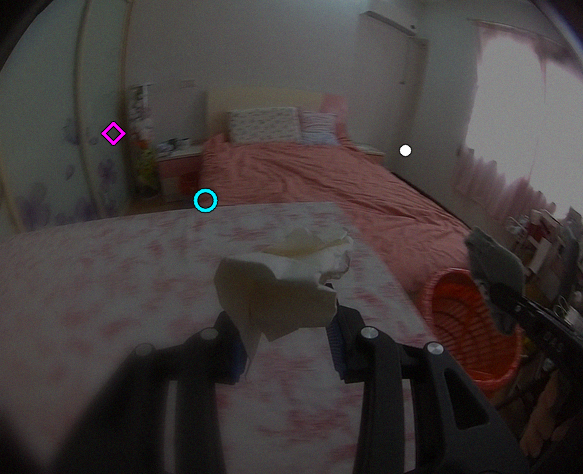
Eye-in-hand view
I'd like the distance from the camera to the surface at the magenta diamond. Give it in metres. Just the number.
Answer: 1.34
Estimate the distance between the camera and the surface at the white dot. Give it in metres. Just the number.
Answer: 2.71
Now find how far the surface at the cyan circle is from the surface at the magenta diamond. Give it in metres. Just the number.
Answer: 1.35
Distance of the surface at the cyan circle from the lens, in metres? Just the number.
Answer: 1.10
